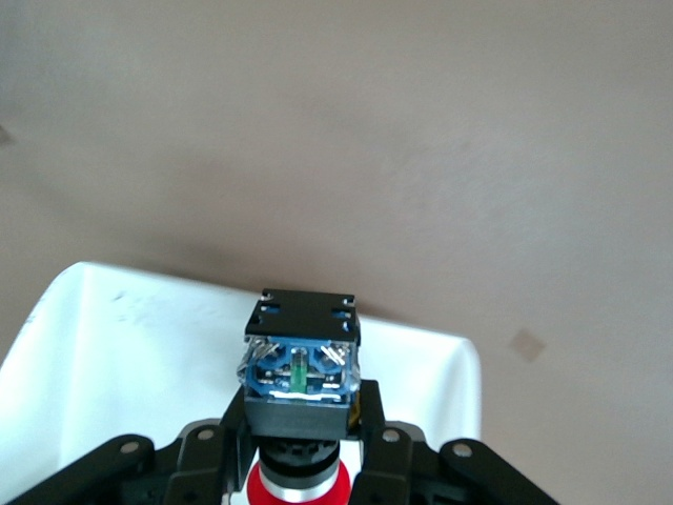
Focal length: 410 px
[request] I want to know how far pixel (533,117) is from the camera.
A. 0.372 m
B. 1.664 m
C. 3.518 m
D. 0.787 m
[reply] A
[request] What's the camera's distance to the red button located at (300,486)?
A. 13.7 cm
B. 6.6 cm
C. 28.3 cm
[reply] A
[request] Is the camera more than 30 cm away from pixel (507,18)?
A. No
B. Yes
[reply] B
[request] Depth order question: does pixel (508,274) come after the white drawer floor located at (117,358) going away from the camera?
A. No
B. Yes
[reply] B
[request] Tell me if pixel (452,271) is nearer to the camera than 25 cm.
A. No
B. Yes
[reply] A
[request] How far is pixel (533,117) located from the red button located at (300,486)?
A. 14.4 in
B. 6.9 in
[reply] A
